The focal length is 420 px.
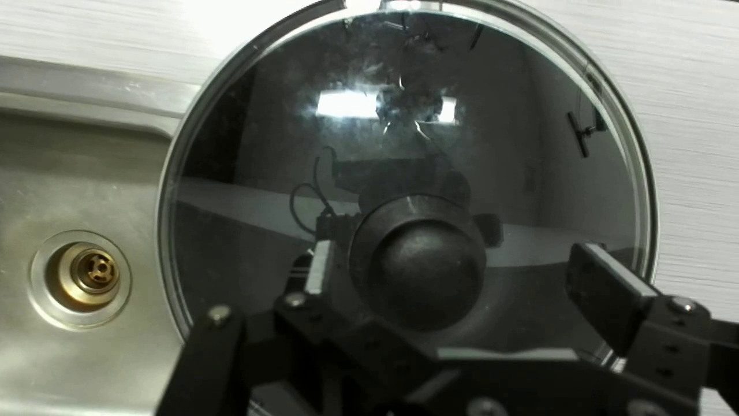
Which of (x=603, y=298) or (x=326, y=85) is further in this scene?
(x=326, y=85)

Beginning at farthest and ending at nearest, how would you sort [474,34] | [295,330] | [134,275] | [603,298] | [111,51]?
[134,275], [111,51], [474,34], [603,298], [295,330]

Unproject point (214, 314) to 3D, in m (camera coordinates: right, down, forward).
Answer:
(-0.038, 0.026, 0.104)

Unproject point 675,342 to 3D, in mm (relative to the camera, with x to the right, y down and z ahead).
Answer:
(67, 29, 93)

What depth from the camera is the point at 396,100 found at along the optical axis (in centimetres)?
20.0

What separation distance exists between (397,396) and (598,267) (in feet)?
0.310

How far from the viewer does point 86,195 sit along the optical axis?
1.560ft

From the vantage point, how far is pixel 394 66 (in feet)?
0.651

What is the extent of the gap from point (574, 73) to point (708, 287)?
26.2 centimetres

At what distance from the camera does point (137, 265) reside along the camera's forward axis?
0.496 metres

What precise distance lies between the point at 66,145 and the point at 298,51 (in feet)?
1.267

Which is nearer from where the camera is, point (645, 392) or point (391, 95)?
point (645, 392)

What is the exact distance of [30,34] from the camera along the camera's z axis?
0.295 meters

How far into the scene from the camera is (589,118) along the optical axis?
0.204 metres

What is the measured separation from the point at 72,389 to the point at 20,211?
0.701ft

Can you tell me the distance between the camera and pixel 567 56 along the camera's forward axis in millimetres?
200

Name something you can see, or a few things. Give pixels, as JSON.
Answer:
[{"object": "knob", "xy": [427, 277]}]

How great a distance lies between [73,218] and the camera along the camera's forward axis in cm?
48.3
